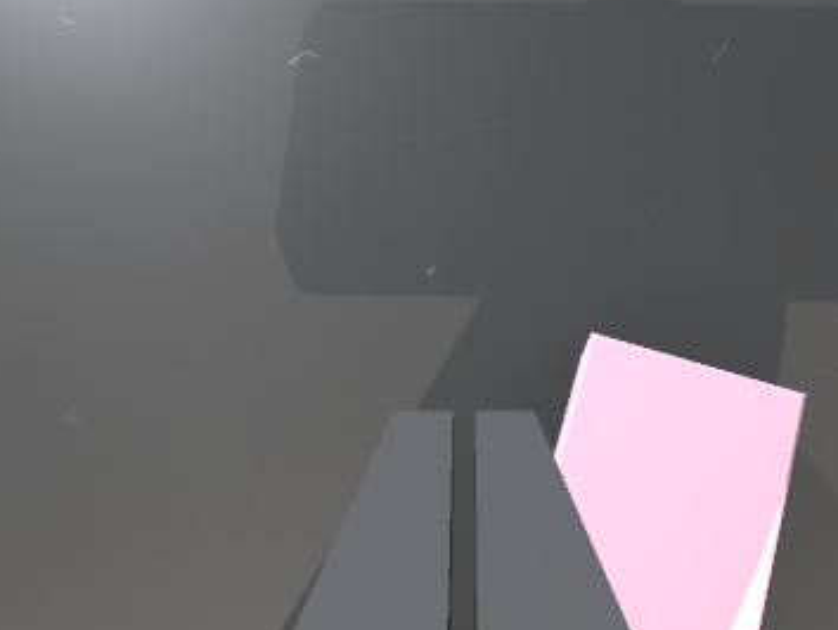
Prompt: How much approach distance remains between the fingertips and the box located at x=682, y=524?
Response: 7.0 centimetres.

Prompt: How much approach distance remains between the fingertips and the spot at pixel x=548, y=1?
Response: 20.5 centimetres.

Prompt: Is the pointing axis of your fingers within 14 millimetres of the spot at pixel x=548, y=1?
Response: No.

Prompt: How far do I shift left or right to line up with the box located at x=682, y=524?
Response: Right by 4.8 centimetres.

